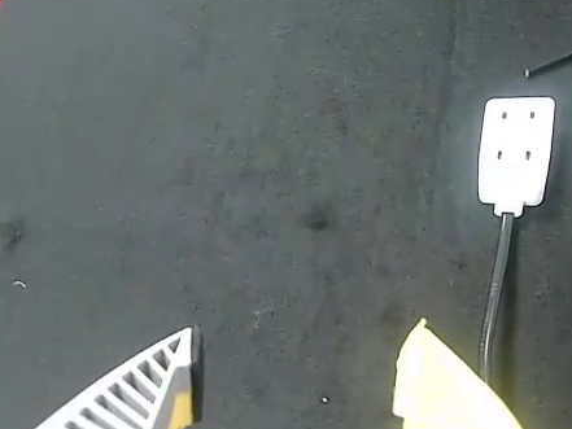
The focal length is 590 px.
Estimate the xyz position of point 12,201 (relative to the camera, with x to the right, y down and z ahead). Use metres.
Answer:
(-0.187, -0.009, 0.390)

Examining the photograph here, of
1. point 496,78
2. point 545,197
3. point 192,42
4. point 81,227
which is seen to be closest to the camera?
point 545,197

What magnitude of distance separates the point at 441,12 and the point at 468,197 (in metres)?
0.12

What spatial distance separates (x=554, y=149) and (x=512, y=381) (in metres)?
0.11

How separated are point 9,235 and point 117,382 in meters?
0.32

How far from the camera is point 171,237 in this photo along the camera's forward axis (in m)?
0.34

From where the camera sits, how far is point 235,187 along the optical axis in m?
0.34

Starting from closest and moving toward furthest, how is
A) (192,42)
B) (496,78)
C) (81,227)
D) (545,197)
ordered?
(545,197) < (496,78) < (81,227) < (192,42)

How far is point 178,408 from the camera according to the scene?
10.6 cm

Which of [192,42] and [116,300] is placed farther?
[192,42]

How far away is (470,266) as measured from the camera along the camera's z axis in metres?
0.29

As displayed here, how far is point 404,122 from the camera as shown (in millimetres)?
328

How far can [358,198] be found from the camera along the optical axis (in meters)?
0.32

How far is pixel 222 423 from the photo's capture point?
29.0 centimetres

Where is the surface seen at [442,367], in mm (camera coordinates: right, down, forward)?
(28, 28, 110)

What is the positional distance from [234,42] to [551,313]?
0.24 metres

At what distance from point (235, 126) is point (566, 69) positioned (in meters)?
0.18

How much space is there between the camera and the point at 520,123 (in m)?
0.29

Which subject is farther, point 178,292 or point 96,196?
point 96,196

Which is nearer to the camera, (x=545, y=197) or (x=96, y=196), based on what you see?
(x=545, y=197)

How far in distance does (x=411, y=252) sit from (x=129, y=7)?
10.95 inches

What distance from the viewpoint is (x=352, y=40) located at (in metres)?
0.36

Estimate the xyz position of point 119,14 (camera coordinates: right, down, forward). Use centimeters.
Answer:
(-12.1, -14.6, 43.0)
